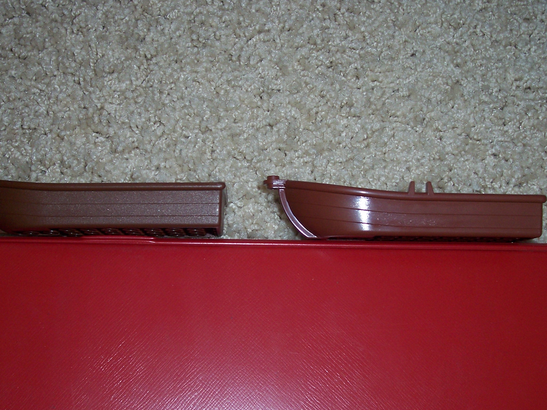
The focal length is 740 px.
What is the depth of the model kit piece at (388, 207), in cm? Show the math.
Endpoints: (282, 206), (541, 218)
Physical size ≈ 10.5 cm
Size in the image = √((541 − 282)² + (218 − 206)²) = 259 px
Distance = focal length × physical size / size in the image = 740 × 10.5 / 259 = 30.0 cm
